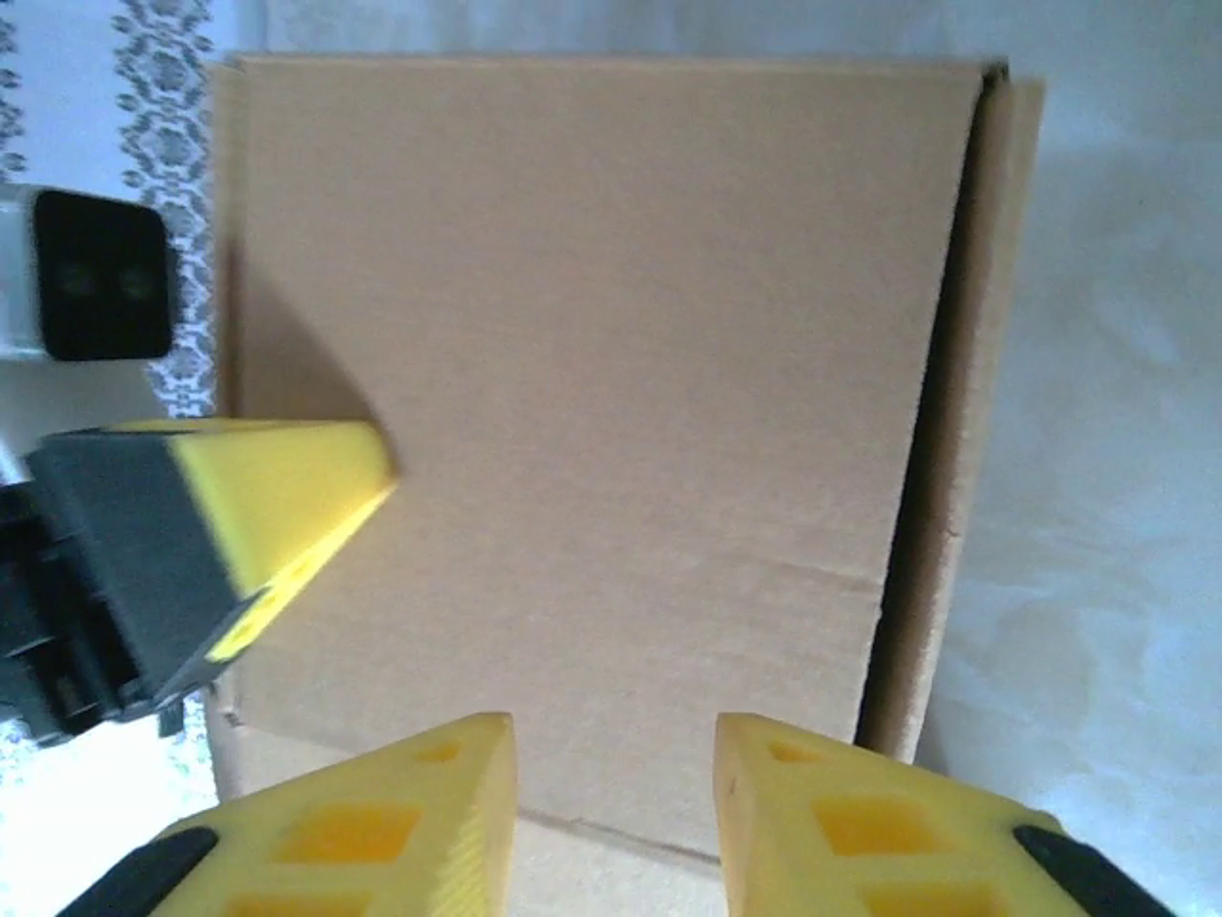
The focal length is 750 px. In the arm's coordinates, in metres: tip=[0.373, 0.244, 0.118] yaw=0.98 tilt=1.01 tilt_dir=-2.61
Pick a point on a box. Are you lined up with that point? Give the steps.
Box: at (663, 316)
Going straight down, the gripper lands at: (1032, 614)
Offset right in the image ≈ -0.035 m
Offset up in the image ≈ 0.060 m
Image right, in the arm's axes = (cos(yaw), sin(yaw)) = (cos(0.98), sin(0.98)) = (0.557, 0.830)
Image up, in the arm's axes = (-sin(yaw), cos(yaw)) = (-0.830, 0.557)
Move = offset right · image right + offset up · image up = -0.035 · (0.557, 0.830) + 0.060 · (-0.830, 0.557) = (-0.069, 0.004) m
Target = tip + move = (0.373, 0.244) + (-0.069, 0.004) = (0.304, 0.248) m
Length of the move = √((-0.069)² + 0.004²) = 0.069 m
Lined up (within 0.02 m)? 0.069 ≥ 0.02, so no
